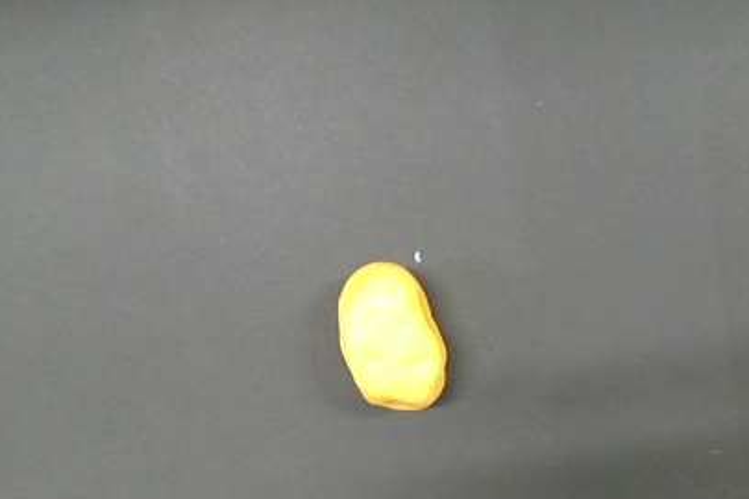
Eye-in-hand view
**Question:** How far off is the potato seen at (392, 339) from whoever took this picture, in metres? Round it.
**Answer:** 0.42 m

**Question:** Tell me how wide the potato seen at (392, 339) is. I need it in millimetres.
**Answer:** 59 mm

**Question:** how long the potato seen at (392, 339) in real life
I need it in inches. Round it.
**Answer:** 4 in

